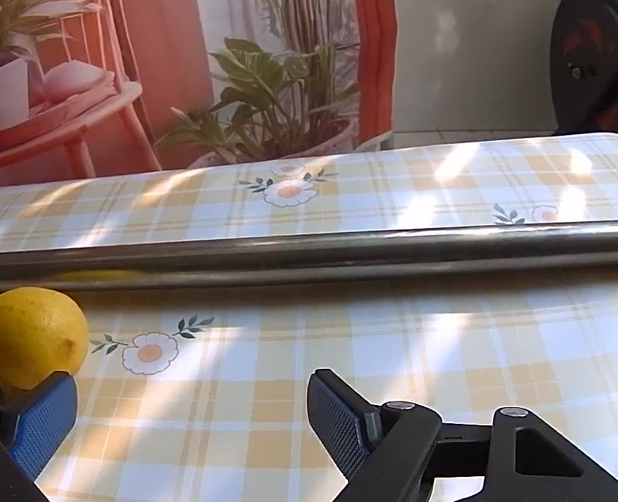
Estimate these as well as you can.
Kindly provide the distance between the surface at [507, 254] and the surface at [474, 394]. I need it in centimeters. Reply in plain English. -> Going straight from the surface at [507, 254] to the surface at [474, 394] covers 8.8 centimeters.
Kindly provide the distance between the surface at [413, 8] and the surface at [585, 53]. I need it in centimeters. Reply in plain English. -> Going straight from the surface at [413, 8] to the surface at [585, 53] covers 45.4 centimeters.
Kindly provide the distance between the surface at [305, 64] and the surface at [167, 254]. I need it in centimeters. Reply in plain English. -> Going straight from the surface at [305, 64] to the surface at [167, 254] covers 63.9 centimeters.
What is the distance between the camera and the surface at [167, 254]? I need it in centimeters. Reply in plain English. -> The estimated depth of the surface at [167, 254] from the camera is 29.3 centimeters.
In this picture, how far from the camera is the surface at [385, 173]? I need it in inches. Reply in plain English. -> The surface at [385, 173] sits 15.7 inches from the camera.
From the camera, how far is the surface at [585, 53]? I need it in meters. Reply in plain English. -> The surface at [585, 53] is at a depth of 1.005 meters.
